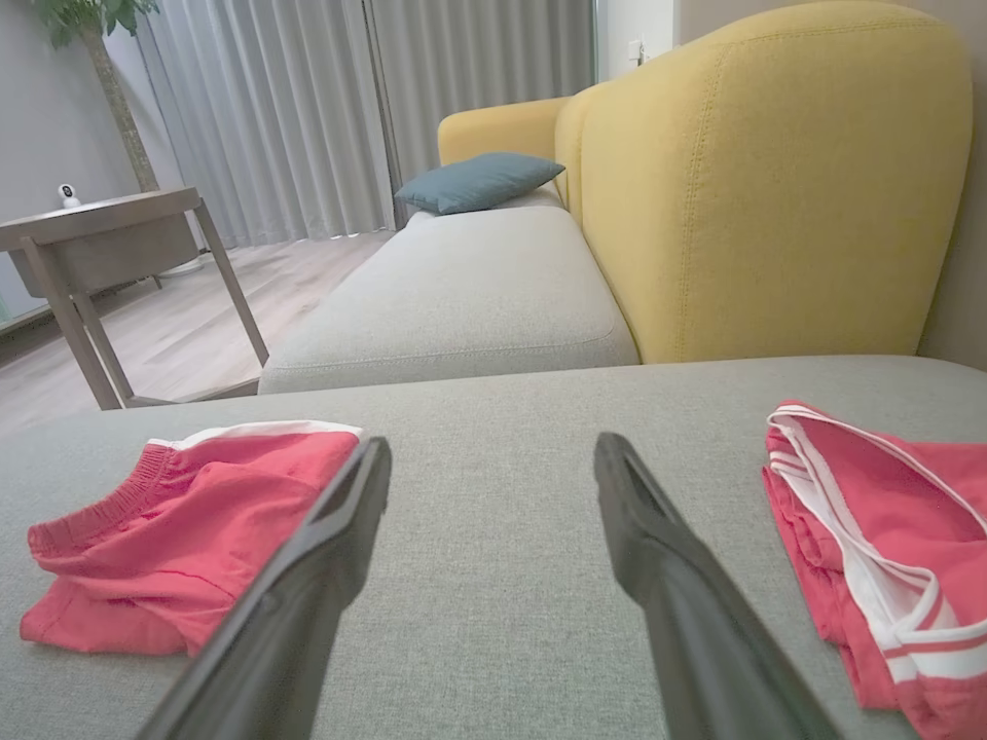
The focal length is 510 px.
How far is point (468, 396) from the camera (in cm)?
47.6
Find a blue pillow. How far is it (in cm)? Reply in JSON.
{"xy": [468, 186], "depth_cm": 166.3}
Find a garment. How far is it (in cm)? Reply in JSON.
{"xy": [157, 556], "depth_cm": 28.5}
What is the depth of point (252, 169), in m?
3.614
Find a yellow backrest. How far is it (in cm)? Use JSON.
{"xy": [774, 145], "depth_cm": 48.8}
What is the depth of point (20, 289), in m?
2.081
